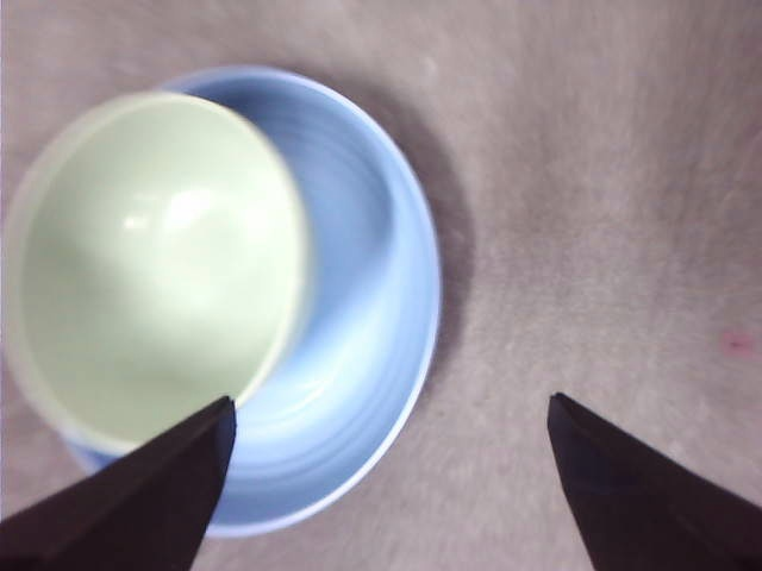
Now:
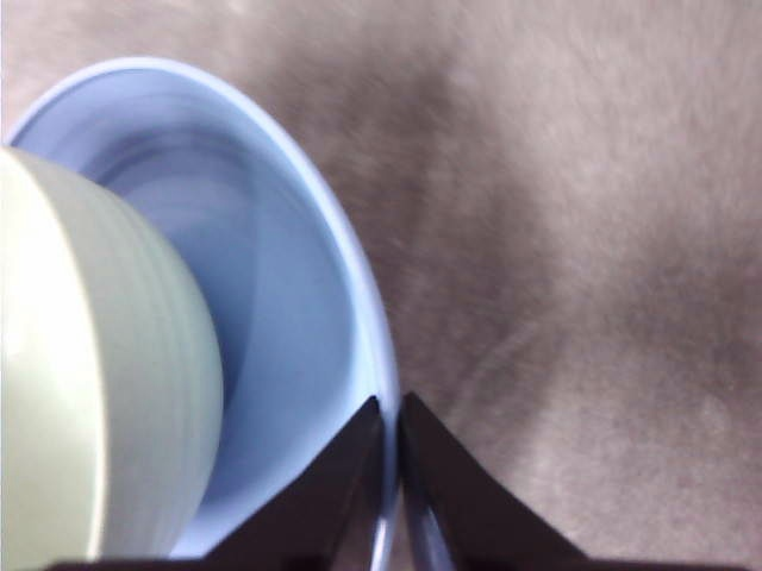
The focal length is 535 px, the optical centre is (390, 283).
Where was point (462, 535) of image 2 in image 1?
on the gripper
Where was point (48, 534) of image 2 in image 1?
out of view
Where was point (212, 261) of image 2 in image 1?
out of view
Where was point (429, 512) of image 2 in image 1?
on the gripper
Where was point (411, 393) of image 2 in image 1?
on the gripper
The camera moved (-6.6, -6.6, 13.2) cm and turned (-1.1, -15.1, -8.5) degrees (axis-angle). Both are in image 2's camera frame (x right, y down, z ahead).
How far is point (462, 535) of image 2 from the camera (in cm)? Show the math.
Same point in image 1: it moves with the camera, so can't triangulate
Depth ≈ 7.0 cm
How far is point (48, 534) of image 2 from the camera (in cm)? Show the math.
Same point in image 1: out of view, so can't triangulate
Depth ≈ 16.2 cm
